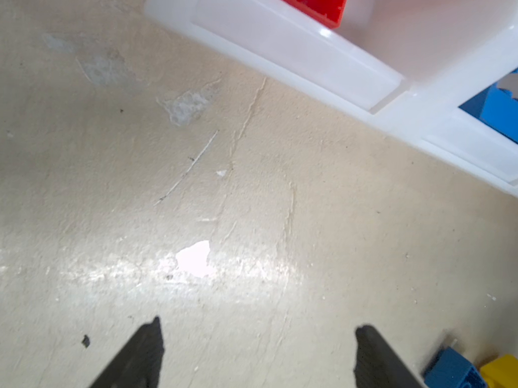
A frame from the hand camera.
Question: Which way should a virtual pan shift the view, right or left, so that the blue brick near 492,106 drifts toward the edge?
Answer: left

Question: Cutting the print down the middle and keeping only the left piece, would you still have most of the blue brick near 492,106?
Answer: no

